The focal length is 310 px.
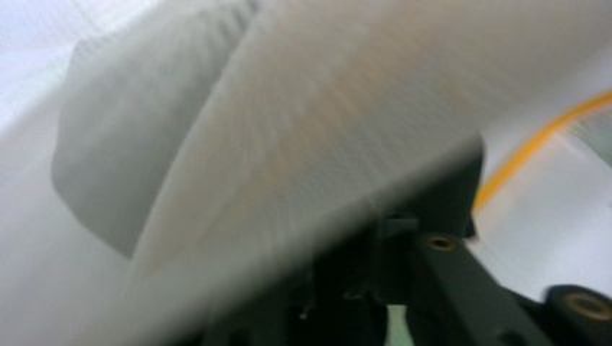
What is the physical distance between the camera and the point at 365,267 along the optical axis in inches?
3.02

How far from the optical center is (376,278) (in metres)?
0.076

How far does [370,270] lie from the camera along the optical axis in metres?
0.077

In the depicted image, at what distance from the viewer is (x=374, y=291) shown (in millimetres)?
76

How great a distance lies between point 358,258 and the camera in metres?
0.077

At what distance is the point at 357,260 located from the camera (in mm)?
78

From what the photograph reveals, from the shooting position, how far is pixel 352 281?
0.076m
